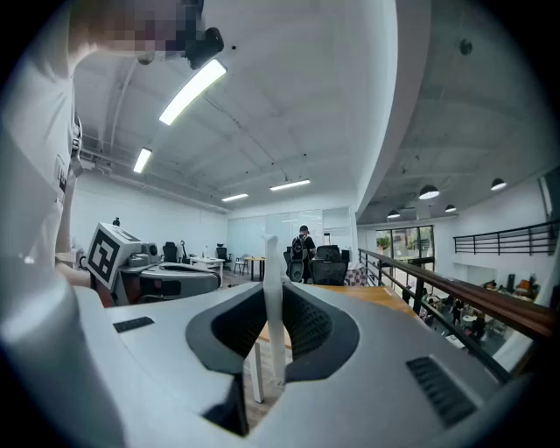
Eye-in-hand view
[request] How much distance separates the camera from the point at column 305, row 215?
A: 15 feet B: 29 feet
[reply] A
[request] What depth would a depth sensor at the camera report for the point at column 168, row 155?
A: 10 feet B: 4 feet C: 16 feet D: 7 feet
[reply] A
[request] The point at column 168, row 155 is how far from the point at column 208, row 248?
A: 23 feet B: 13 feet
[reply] B
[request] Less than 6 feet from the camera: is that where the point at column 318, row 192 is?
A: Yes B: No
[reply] B
